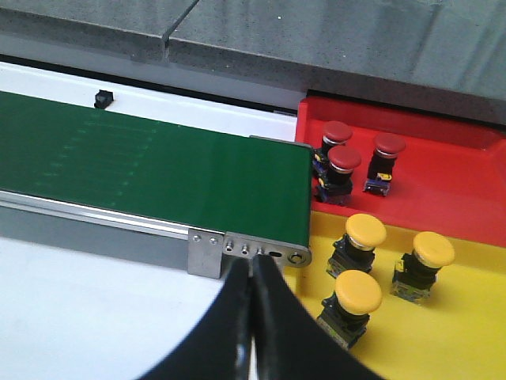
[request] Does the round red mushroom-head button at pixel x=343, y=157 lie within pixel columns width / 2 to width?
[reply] yes
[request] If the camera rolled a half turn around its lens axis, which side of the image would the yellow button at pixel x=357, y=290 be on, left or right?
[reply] left
